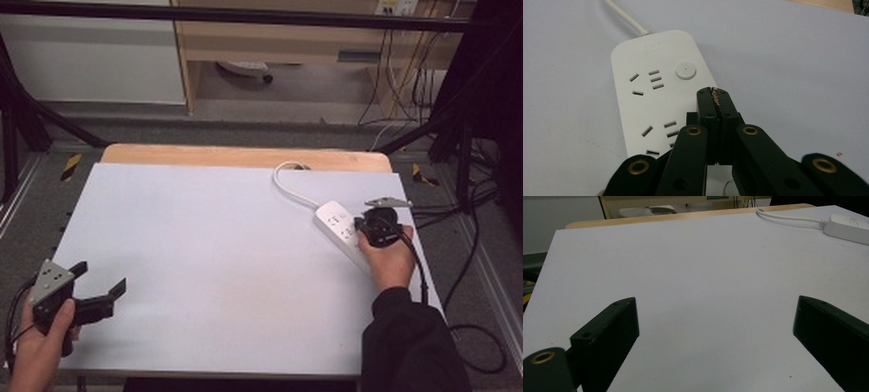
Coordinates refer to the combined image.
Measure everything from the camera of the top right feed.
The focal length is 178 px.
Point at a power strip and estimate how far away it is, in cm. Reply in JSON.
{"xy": [654, 94], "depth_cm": 12.0}
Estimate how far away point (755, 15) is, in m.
0.210
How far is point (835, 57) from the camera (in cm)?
17.9
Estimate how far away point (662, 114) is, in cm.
11.3
